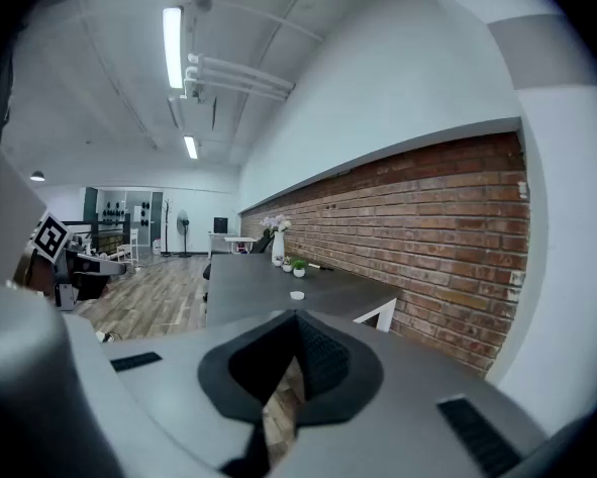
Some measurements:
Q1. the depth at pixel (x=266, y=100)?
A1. 1.95 m.

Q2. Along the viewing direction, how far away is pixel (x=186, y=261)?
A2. 3.60 m.

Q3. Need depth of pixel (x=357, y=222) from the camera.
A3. 0.91 m.

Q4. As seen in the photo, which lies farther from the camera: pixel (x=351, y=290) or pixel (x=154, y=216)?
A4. Pixel (x=154, y=216).

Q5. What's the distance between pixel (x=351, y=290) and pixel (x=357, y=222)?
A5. 0.44 m.

